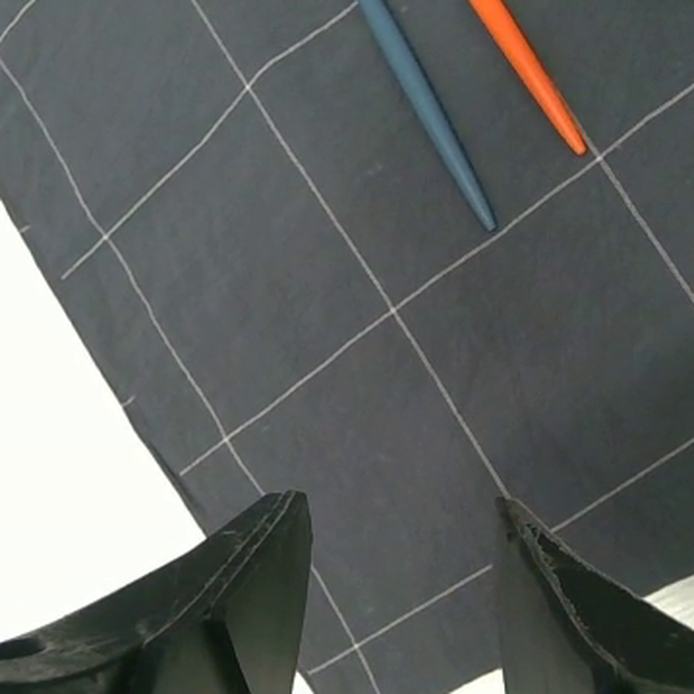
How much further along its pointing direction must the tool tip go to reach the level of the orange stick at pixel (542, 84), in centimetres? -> Roughly 16.2 centimetres.
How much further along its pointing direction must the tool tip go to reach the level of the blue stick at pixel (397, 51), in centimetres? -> Roughly 18.1 centimetres.
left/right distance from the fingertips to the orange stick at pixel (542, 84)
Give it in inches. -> Right by 1.7 inches.
